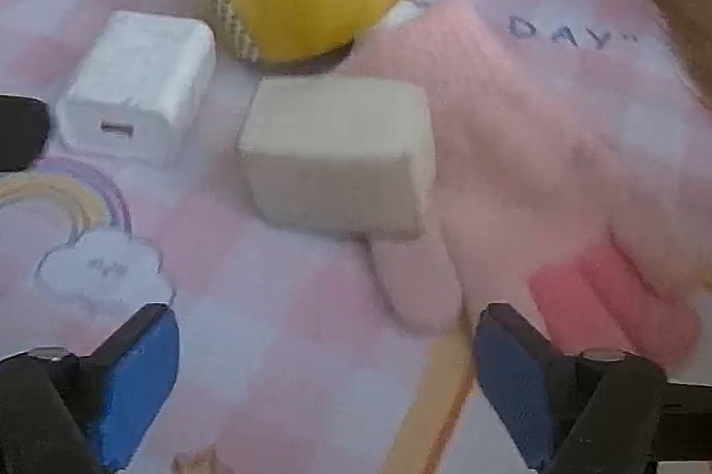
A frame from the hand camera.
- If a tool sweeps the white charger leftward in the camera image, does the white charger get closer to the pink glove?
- No
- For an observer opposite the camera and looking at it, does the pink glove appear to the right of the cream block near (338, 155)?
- No
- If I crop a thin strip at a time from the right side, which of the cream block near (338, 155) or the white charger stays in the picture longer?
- The white charger
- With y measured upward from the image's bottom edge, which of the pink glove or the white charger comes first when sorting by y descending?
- The white charger
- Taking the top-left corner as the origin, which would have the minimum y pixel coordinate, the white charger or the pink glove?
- The white charger
